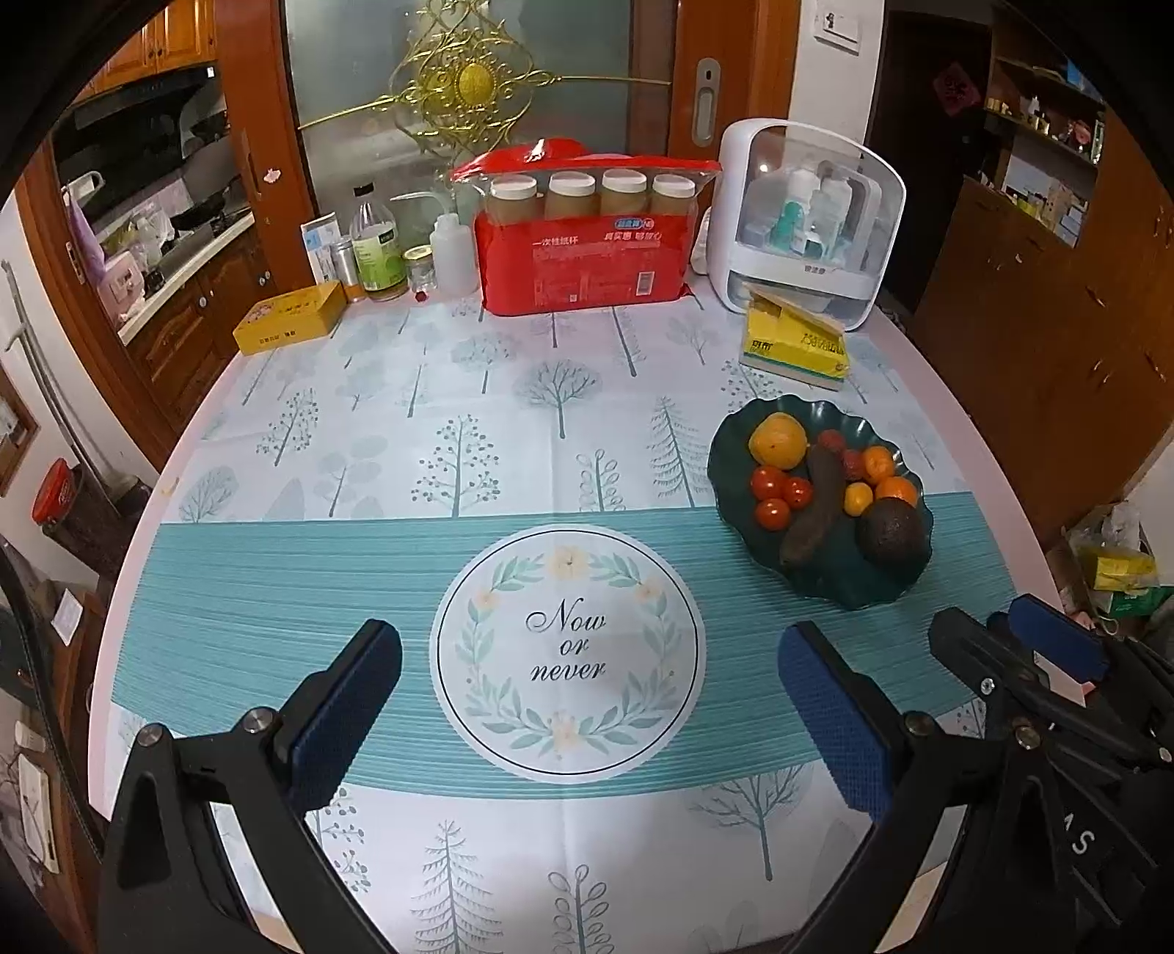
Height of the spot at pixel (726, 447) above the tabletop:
20mm
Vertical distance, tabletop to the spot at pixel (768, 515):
22mm
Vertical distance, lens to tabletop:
315mm
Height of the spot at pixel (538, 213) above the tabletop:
149mm
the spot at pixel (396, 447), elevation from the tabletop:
0mm
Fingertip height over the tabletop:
189mm
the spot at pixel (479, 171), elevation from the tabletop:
207mm
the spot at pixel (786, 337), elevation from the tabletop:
52mm
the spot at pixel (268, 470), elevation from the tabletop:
0mm
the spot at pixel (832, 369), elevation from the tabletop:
33mm
